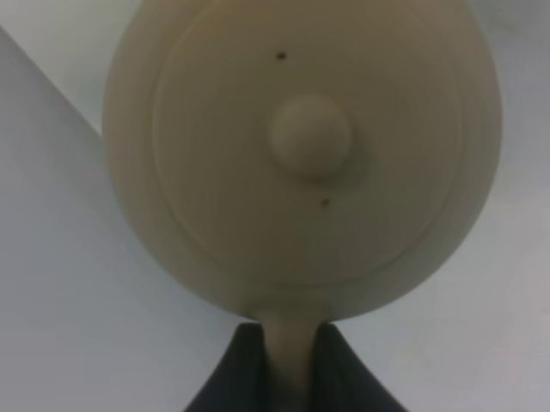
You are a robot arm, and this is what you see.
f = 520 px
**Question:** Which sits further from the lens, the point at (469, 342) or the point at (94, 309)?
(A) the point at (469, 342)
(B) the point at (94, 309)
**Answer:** B

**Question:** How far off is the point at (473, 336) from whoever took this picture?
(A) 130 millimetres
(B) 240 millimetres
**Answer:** B

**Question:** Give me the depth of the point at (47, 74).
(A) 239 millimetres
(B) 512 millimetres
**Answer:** A

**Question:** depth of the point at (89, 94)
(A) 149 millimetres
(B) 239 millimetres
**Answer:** B

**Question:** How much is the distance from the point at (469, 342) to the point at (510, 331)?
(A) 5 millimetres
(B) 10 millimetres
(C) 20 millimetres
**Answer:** C

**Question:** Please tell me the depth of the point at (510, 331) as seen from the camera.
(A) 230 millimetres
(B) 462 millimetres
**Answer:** A

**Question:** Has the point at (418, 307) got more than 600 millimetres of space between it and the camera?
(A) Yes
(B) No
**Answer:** B

